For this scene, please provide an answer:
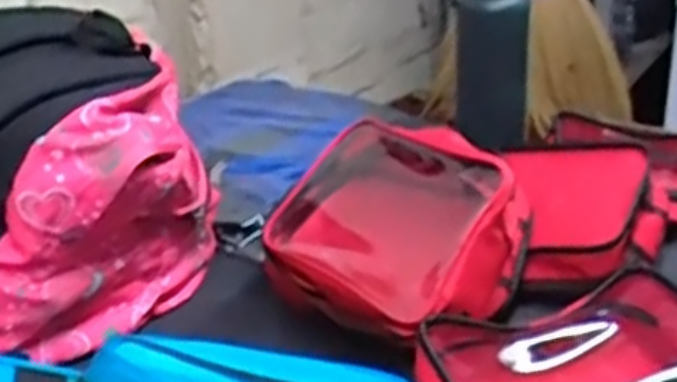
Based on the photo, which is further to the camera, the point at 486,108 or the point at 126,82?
the point at 486,108

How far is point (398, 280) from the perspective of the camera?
3.253ft

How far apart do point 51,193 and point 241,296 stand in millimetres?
308

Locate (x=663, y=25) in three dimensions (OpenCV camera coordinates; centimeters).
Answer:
(83.8, -42.8, 248.0)

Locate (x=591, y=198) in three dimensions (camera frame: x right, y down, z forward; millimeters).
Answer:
(257, 7, 976)

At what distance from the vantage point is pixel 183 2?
1.60 meters

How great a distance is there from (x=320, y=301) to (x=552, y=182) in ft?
0.92

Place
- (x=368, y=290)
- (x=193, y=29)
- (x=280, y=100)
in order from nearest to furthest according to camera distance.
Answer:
(x=368, y=290), (x=280, y=100), (x=193, y=29)

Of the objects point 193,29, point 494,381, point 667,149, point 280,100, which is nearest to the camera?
point 494,381

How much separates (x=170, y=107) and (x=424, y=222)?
0.27m

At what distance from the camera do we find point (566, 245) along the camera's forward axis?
952 mm

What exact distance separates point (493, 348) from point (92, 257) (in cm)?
36.4

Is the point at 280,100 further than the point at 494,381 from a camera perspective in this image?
Yes

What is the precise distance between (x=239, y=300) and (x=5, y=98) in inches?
13.54

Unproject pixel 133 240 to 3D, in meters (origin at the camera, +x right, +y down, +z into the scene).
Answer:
(-0.189, 0.046, 0.917)

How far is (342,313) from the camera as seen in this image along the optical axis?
88.8 centimetres

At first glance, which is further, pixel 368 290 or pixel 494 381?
pixel 368 290

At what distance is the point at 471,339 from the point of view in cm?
77.9

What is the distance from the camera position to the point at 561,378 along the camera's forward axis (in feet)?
2.50

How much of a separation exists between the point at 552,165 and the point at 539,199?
1.68 inches

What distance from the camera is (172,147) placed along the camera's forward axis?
92.1 centimetres

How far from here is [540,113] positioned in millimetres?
2021

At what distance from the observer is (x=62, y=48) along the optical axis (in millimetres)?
903
